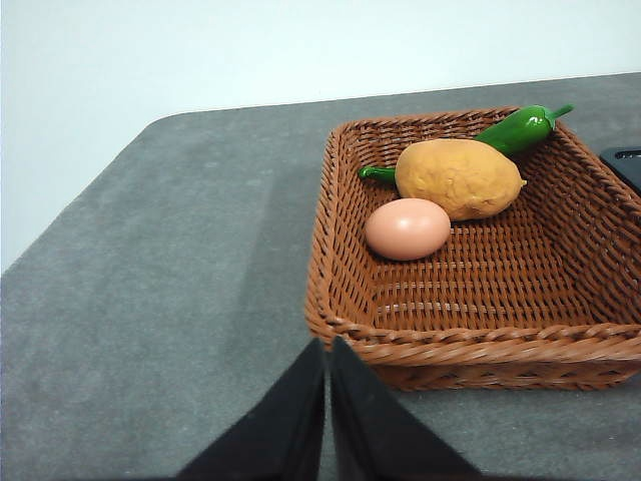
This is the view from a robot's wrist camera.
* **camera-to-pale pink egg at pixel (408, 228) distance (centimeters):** 30.3
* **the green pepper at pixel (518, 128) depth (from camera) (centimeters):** 36.8
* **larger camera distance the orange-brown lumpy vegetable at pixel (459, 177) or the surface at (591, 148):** surface at (591, 148)
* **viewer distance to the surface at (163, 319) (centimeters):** 31.3
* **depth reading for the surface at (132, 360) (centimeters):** 28.4
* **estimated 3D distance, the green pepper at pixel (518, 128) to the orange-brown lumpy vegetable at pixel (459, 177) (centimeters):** 8.6
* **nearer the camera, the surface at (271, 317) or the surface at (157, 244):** surface at (271, 317)
